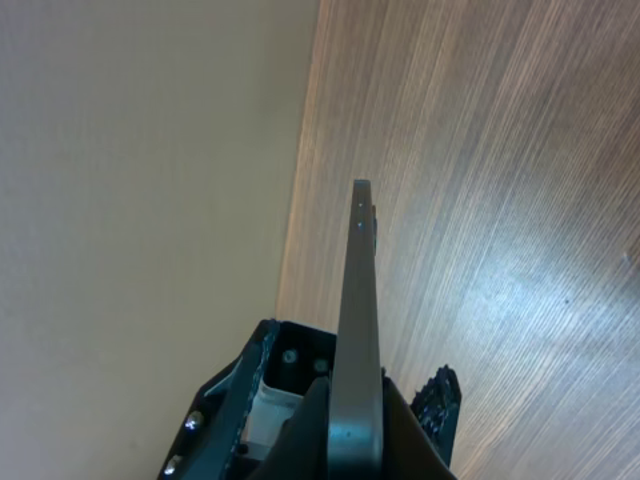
I'd like to know how much farther the point at (23, 315) is than the point at (544, 195) from where the camera is. Report lengths in mm. A rough figure will do. Answer: 126 mm
I want to know how far the point at (466, 302) is from the point at (23, 315). Report lengths in mm. A rough figure will do. Answer: 446 mm
Compute the depth of the point at (466, 302) in camera coordinates. Report lengths in mm. A rough figure will do. Answer: 424 mm
Which one is more in the foreground, the point at (227, 19) or the point at (172, 364)? Answer: The point at (227, 19)
Does the camera see the point at (283, 212) from a shorter distance than the point at (344, 387)? Answer: No
